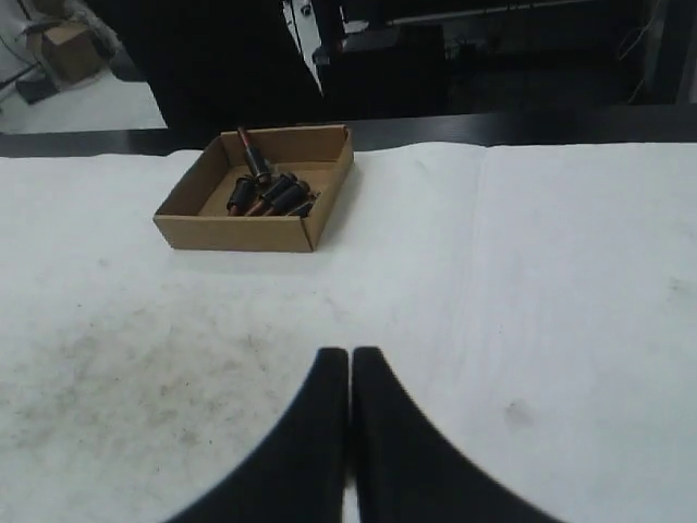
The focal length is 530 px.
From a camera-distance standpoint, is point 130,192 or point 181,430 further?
point 130,192

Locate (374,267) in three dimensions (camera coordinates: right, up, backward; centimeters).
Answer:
(2.0, -2.4, -42.7)

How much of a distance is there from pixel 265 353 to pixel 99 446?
12.4 cm

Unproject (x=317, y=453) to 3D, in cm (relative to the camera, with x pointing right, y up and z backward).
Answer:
(-0.4, -3.0, -7.5)

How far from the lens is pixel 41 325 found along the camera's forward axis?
461 mm

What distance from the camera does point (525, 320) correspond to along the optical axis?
14.31 inches

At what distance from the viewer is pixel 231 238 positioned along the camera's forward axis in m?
0.47

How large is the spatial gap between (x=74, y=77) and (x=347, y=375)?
3198 mm

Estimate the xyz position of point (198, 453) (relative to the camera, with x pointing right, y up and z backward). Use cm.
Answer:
(-9.6, -13.8, -34.4)

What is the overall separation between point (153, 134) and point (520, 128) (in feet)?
1.43

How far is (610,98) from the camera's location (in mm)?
1669

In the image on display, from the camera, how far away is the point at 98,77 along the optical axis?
261.8 cm

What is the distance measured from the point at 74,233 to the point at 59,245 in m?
0.02

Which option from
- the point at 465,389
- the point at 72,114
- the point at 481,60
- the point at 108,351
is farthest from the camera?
the point at 72,114

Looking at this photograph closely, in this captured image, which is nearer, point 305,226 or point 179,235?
point 305,226

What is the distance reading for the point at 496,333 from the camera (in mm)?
361

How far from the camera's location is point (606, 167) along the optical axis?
1.479ft

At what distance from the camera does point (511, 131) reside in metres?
0.51

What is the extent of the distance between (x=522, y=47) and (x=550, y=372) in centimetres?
191.7

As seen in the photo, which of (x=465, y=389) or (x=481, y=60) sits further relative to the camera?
(x=481, y=60)

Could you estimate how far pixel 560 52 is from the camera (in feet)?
6.29

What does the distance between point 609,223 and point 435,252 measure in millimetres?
131

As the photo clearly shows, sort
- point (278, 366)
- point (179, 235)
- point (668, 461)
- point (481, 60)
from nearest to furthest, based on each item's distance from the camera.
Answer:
point (668, 461) → point (278, 366) → point (179, 235) → point (481, 60)
